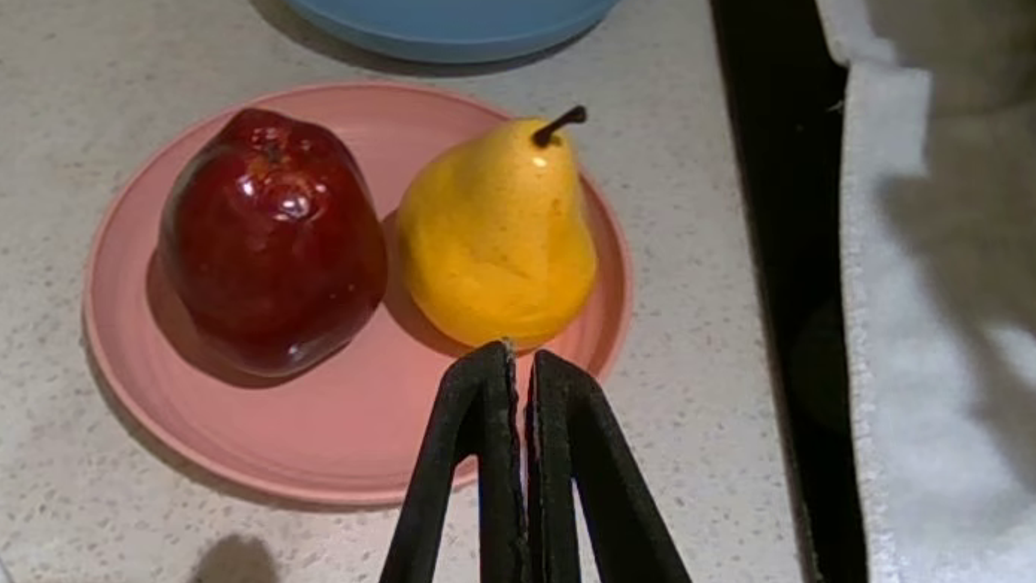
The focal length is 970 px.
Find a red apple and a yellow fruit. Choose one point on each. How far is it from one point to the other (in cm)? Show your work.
Red apple: at (269, 221), depth ≈ 28.8 cm
Yellow fruit: at (494, 231), depth ≈ 31.1 cm
Difference in the image plane ≈ 6.8 cm
Depth difference = 31.1 − 28.8 = 2.3 cm
Straight-line distance = √(difference in the image plane² + depth difference²) = √(6.8² + 2.3²) = 7.2 cm
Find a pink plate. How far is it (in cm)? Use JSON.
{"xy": [309, 437], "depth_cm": 33.8}
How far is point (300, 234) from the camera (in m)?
0.291
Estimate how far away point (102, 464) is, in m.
0.336
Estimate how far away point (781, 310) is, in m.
0.384
